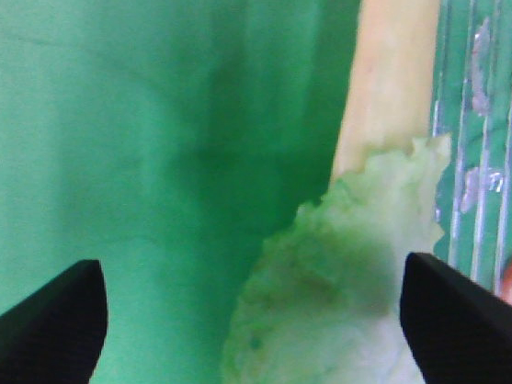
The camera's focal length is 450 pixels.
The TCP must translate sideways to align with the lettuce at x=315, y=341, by 1.7 centimeters right.
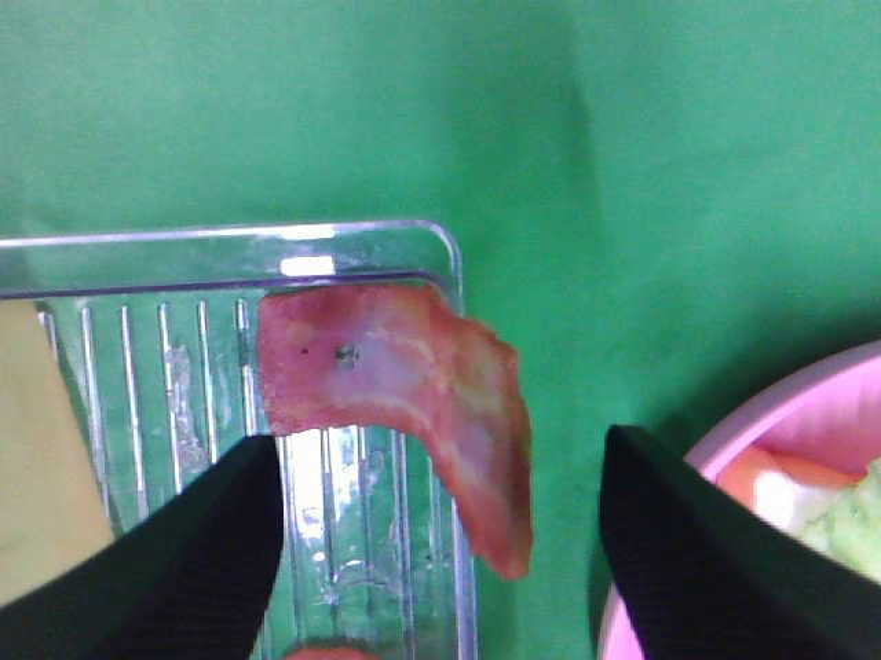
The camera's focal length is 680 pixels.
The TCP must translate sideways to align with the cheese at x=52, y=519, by 10.7 centimeters left.
